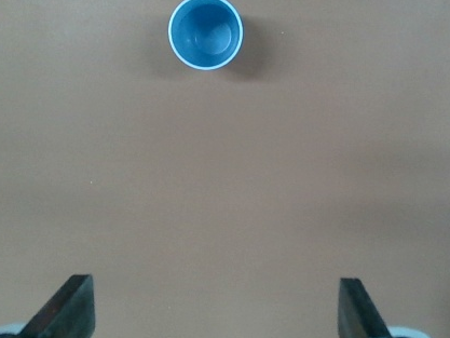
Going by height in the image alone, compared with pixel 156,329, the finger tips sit higher.
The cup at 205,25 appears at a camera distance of 21 in.
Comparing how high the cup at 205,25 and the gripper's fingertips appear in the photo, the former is higher.
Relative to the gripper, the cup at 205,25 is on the left.
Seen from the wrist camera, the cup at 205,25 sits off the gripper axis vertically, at 6 in up.
